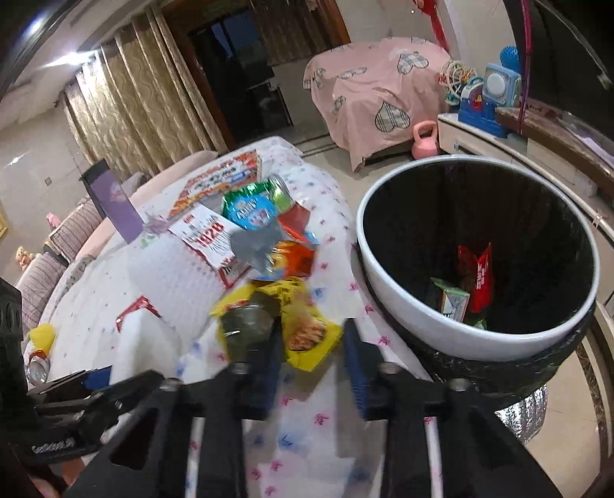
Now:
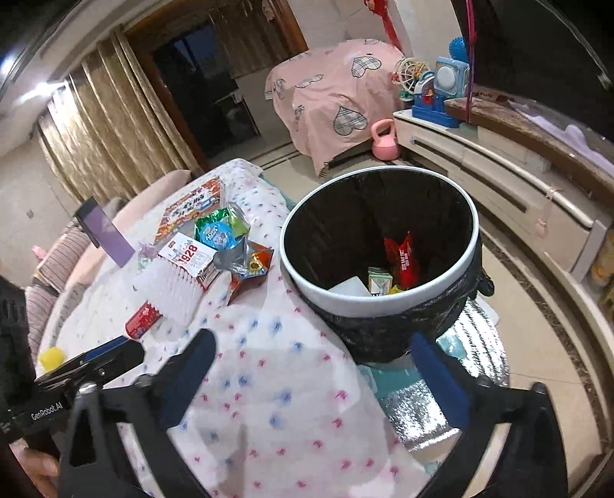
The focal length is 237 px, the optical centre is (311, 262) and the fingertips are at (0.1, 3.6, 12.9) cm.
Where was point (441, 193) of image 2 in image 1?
[538, 201]
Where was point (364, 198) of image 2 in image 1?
[446, 192]
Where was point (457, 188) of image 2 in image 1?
[563, 199]
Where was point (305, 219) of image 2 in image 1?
[379, 206]
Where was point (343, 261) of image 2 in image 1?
[407, 265]
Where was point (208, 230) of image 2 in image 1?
[242, 205]
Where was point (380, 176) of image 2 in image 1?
[468, 169]
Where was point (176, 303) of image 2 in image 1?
[183, 302]
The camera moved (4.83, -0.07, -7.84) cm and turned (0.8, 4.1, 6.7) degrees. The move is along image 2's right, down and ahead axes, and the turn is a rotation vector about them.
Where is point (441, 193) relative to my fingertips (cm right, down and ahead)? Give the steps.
In image 1: (538, 201)
Lens distortion: too large to triangulate
Depth ~ 23.1 cm
Right of the camera ~ 14.7 cm
Down from the camera ~ -7.9 cm
Offset = (right, down, depth) - fingertips = (14.7, -7.9, 23.1) - (0.1, 3.6, 12.9) = (14.6, -11.5, 10.2) cm
Is that point where the fingertips would close? no
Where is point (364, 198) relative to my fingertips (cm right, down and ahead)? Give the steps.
In image 1: (446, 192)
Lens distortion: too large to triangulate
Depth ~ 30.6 cm
Right of the camera ~ 7.1 cm
Down from the camera ~ -8.7 cm
Offset = (right, down, depth) - fingertips = (7.1, -8.7, 30.6) - (0.1, 3.6, 12.9) = (7.0, -12.3, 17.7) cm
Is that point where the fingertips would close? no
